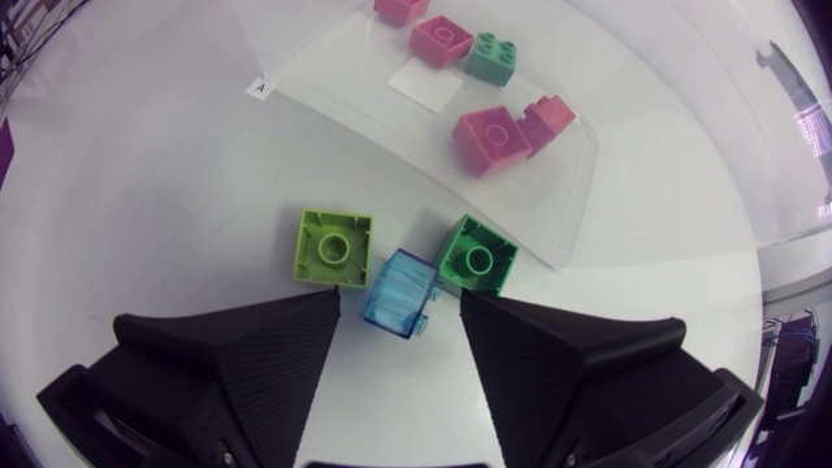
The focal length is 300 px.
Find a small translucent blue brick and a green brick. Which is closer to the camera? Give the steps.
Small translucent blue brick: at (406, 286), depth ≈ 11.4 cm
Green brick: at (475, 259), depth ≈ 13.7 cm
Comparison: 11.4 < 13.7
Closer to the camera: small translucent blue brick
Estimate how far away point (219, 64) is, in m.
0.164
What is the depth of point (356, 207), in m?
0.151
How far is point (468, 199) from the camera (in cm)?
16.3
